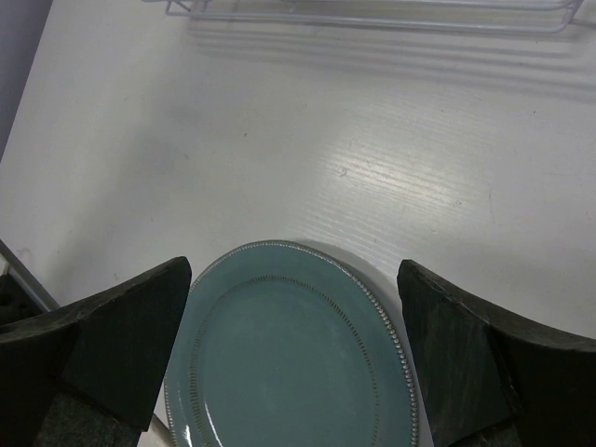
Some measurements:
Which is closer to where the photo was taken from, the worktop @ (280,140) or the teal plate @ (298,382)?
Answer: The teal plate is closest.
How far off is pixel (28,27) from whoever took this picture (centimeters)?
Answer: Pixel (28,27) sits about 59.2 centimeters away.
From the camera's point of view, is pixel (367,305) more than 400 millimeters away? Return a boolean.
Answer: False
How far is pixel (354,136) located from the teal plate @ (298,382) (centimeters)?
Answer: Just about 18.7 centimeters.
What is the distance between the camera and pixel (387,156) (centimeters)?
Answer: That's 26.2 centimeters.
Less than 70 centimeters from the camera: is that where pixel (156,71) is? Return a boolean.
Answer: True
